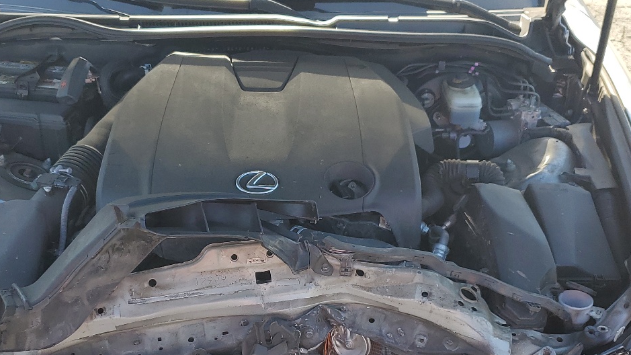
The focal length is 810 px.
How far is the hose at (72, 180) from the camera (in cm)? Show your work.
Edges: (117, 106), (58, 255)
Real size ≈ 32.3 cm
Apparent size = √((117 − 58)² + (255 − 106)²) = 160 px
Distance = focal length × real size ÷ apparent size = 810 × 32.3 ÷ 160 = 163.5 cm
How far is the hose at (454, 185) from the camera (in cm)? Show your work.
Edges: (421, 207), (503, 173)
Real size ≈ 17.5 cm
Apparent size = √((503 − 421)² + (207 − 173)²) = 89 px
Distance = focal length × real size ÷ apparent size = 810 × 17.5 ÷ 89 = 159.3 cm
